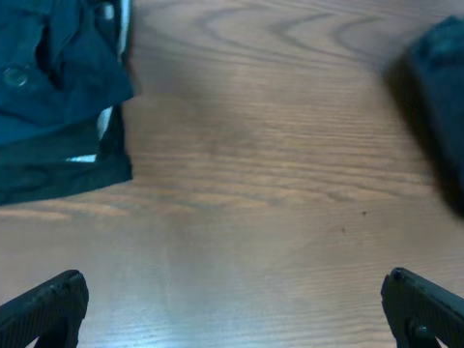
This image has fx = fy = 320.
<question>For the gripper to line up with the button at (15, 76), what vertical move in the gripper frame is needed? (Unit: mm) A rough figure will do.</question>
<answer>31 up</answer>
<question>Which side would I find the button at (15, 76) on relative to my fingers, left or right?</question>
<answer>left</answer>
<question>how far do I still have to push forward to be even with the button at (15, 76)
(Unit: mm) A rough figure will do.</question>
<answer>196</answer>
